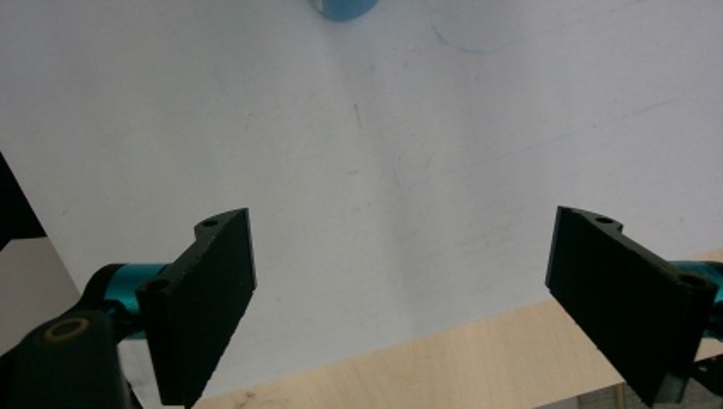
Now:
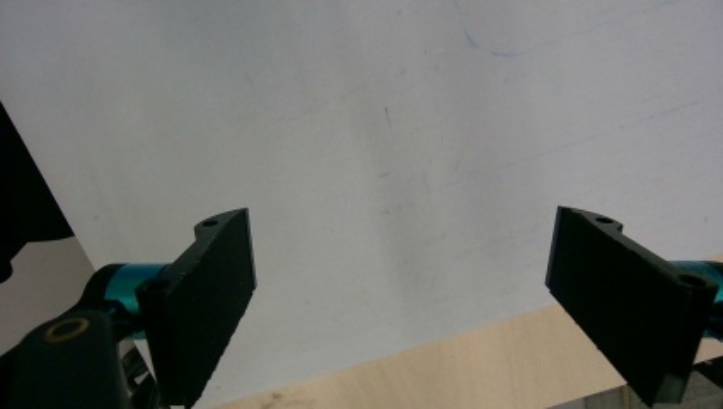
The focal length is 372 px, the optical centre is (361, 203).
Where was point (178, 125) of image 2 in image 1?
[148, 121]
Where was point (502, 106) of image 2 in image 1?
[473, 104]
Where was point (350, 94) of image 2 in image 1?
[319, 91]
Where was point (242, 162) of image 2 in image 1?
[213, 158]
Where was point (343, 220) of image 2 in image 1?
[314, 217]
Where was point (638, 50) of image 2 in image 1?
[610, 48]
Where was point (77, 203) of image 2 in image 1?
[48, 198]
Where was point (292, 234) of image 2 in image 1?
[263, 231]
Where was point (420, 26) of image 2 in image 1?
[389, 23]
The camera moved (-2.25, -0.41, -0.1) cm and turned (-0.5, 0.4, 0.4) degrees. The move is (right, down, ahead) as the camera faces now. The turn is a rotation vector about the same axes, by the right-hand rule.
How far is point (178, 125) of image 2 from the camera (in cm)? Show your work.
In image 1: (148, 121)
Lens distortion: small
With the camera's turn undone = (148, 121) rotated by (0.5, -0.4, -0.4) degrees = (144, 119)
Disparity in x = 144 - 178 = -34 px
Pixels from centre = 144 - 361 = -217 px
Depth = (focal length * move right - pixels from centre * move ahead) / disparity = (372 * (-2.25) - (-217) * (-0.1)) / (-34) = (-837 - 21.7) / (-34) = -858.7 / (-34) = 25.3 cm
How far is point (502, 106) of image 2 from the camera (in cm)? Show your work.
In image 1: (473, 104)
Lens distortion: small
With the camera's turn undone = (473, 104) rotated by (0.5, -0.4, -0.4) degrees = (470, 100)
Disparity in x = 470 - 502 = -32 px
Pixels from centre = 470 - 361 = 109 px
Depth = (focal length * move right - pixels from centre * move ahead) / disparity = (372 * (-2.25) - 109 * (-0.1)) / (-32) = (-837 - (-10.9)) / (-32) = -826.1 / (-32) = 25.8 cm
